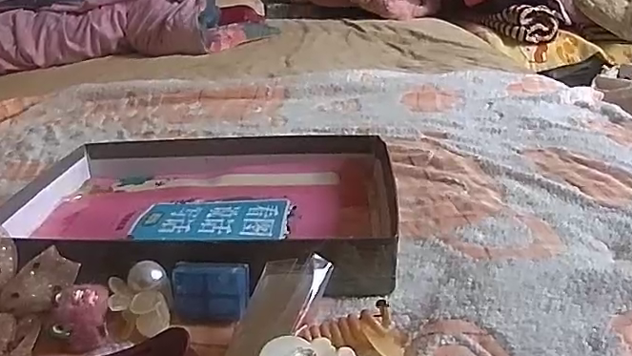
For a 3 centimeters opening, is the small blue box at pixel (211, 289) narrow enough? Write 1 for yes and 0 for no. 0
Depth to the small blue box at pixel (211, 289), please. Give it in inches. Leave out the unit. 13.1
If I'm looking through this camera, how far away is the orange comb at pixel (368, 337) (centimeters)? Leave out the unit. 30.8
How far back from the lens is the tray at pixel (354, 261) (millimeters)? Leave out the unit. 350
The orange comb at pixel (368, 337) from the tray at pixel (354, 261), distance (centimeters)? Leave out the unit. 5.7
